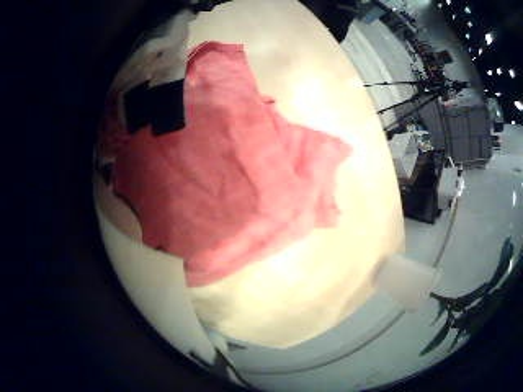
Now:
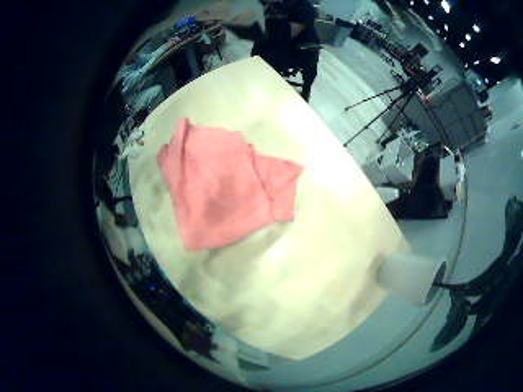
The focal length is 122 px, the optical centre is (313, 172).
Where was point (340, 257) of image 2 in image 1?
[353, 259]
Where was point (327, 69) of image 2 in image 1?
[350, 40]
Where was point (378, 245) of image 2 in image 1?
[386, 247]
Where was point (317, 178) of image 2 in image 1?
[352, 165]
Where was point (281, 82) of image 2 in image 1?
[320, 27]
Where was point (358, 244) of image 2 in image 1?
[371, 245]
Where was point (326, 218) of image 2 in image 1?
[350, 217]
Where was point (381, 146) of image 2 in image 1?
[387, 134]
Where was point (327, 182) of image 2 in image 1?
[361, 171]
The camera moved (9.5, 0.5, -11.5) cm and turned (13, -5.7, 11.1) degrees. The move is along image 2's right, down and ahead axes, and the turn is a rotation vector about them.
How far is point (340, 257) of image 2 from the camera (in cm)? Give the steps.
In image 1: (353, 259)
Lens distortion: too large to triangulate
Depth ≈ 32.0 cm
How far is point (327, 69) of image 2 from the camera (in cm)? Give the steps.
In image 1: (350, 40)
Lens distortion: too large to triangulate
Depth ≈ 168.6 cm
